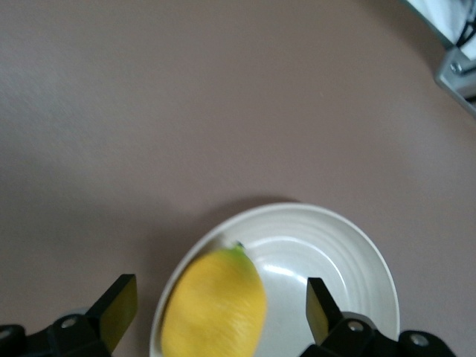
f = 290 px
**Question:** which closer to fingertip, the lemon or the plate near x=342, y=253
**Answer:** lemon

